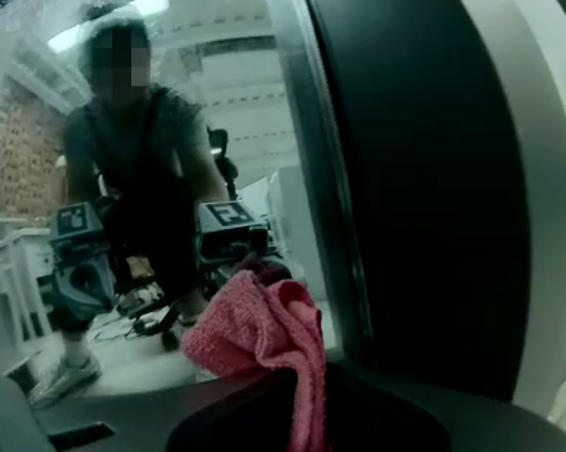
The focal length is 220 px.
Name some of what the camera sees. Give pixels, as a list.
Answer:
- broad black frame post [438,162]

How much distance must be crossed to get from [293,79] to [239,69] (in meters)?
3.325

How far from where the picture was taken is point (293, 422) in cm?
7.9

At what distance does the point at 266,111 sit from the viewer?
12.909ft

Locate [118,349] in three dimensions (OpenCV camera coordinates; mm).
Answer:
(-705, 481, 746)

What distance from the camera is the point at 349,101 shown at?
13.1cm

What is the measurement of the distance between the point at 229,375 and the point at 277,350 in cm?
3.5

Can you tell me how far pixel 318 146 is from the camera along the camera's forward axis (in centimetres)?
17.9

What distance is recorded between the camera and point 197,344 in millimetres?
102

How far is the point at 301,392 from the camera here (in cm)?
8.3

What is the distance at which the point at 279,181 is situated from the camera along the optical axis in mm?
856

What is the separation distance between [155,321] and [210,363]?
1135 mm

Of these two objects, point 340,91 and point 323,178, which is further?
point 323,178

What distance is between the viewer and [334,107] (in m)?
0.145

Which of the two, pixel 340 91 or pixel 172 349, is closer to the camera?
pixel 340 91

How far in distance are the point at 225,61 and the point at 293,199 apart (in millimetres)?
2805

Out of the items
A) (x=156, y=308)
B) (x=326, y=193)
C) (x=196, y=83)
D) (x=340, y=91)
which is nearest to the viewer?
(x=340, y=91)

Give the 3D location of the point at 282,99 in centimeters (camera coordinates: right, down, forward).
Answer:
(-6.2, -232.8, 389.9)
